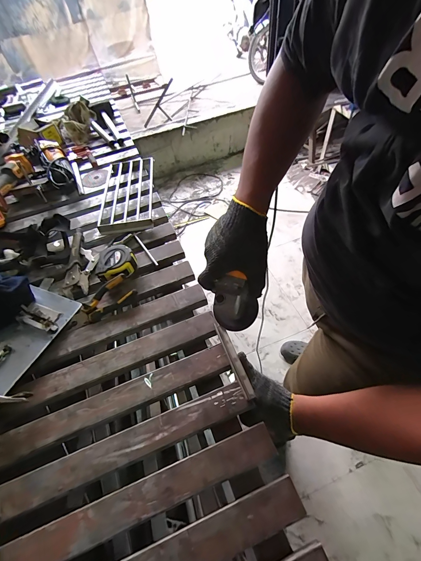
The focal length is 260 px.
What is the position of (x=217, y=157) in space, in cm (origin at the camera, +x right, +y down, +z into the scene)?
(6.6, -109.4, 231.8)

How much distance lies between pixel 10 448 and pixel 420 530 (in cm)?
134.5

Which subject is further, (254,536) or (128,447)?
(128,447)

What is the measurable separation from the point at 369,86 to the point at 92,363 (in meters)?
0.566

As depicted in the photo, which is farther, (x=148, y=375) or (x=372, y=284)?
(x=148, y=375)

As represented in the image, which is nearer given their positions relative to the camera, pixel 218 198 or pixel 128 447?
pixel 128 447

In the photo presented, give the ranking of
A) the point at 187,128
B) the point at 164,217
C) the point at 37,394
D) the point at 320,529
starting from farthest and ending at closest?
1. the point at 187,128
2. the point at 320,529
3. the point at 164,217
4. the point at 37,394

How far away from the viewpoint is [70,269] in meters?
0.633

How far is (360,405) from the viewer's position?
387 millimetres

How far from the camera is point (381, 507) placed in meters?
0.982

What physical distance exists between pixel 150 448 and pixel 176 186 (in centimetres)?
215.7

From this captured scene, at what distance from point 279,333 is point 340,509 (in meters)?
0.729

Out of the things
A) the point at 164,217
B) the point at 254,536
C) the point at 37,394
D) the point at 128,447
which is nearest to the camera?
the point at 254,536

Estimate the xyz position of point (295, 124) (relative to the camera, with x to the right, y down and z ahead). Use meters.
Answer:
(0.123, -0.227, 0.379)

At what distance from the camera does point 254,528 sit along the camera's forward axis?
0.354 metres

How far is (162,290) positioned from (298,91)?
448 millimetres

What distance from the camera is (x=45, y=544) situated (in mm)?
363

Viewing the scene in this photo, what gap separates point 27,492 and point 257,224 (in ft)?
1.773

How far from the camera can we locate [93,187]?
33.89 inches

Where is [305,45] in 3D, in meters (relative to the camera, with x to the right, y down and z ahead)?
(0.113, -0.279, 0.309)

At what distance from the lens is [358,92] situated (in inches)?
9.23

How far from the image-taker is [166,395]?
472 mm

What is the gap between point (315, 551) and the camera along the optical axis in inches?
13.32
